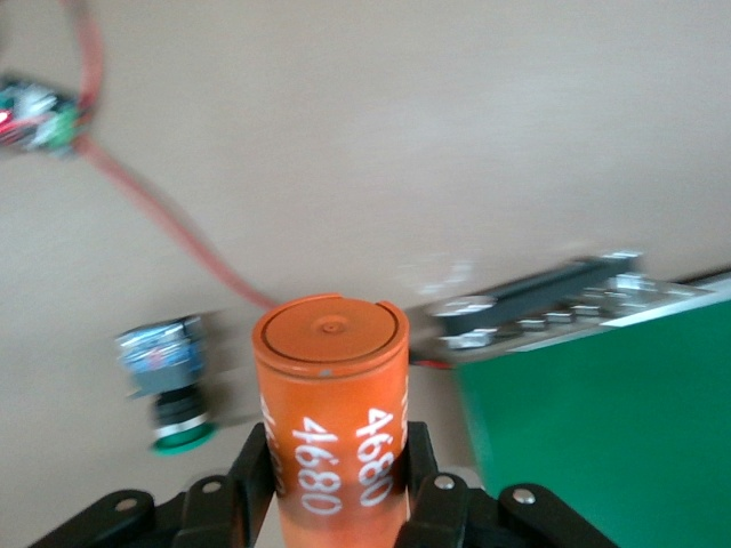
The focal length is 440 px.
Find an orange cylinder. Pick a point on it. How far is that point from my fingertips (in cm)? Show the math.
Where the fingertips would meet: at (341, 446), depth ≈ 16.4 cm
Orange cylinder: at (331, 353), depth ≈ 11.2 cm
Ahead = object depth - fingertip depth = 11.2 - 16.4 = -5.2 cm
Right of the fingertips ≈ 0.1 cm
Down from the fingertips ≈ -4.3 cm
Total distance = sqrt(ahead^2 + right^2 + down^2) = sqrt((-5.2)^2 + 0.1^2 + (-4.3)^2) = 6.7 cm
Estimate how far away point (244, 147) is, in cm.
26.8
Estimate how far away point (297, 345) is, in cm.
11.5
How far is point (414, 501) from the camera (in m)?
0.118
